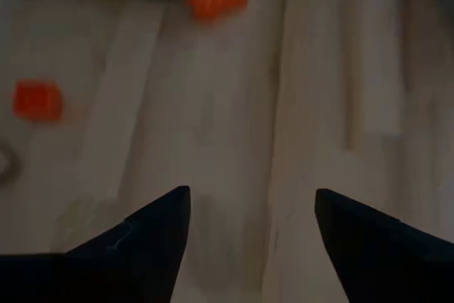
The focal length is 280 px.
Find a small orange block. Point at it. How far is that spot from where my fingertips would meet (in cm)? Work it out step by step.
Where the fingertips would meet: pixel (256, 197), depth ≈ 10.9 cm
Small orange block: pixel (37, 98), depth ≈ 25.9 cm
Ahead = object depth - fingertip depth = 25.9 - 10.9 = 15.0 cm
Right of the fingertips ≈ -19.3 cm
Down from the fingertips ≈ -6.8 cm
Total distance = √(ahead² + right² + down²) = √(15.0² + (-19.3)² + (-6.8)²) = 25.4 cm
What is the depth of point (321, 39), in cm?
32.2
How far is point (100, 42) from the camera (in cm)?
30.7
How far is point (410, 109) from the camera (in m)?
0.298
